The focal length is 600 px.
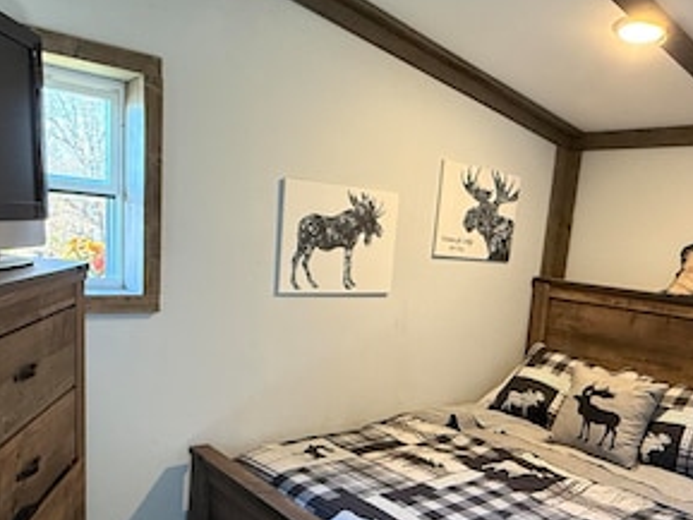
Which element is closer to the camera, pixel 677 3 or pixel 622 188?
pixel 677 3

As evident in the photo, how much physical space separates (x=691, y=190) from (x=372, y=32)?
5.88 ft

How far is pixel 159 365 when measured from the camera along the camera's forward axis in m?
2.16

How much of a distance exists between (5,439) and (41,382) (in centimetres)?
22

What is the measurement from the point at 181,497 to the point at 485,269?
1.90m

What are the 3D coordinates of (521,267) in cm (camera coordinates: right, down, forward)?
(101, 7, 342)

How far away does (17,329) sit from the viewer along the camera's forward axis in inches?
49.6

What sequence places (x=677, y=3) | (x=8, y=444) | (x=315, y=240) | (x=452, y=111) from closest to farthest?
1. (x=8, y=444)
2. (x=677, y=3)
3. (x=315, y=240)
4. (x=452, y=111)

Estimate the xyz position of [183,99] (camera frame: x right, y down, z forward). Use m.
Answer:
(-0.53, -0.51, 2.18)

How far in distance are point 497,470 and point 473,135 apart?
1660 millimetres

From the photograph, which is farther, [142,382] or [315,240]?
[315,240]

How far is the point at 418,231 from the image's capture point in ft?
9.48

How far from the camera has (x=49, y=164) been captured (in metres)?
2.06

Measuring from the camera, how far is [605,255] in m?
3.38

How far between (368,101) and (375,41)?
231 millimetres

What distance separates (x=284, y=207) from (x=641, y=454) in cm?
176

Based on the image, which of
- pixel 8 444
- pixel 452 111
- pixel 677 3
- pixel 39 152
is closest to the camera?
pixel 8 444

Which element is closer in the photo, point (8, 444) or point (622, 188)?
point (8, 444)

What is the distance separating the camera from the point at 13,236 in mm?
1513

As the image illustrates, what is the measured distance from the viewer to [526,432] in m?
2.65

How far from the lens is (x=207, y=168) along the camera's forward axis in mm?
2236

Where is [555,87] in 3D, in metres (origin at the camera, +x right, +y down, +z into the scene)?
(0.99, -0.77, 2.95)

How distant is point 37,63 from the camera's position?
165 centimetres
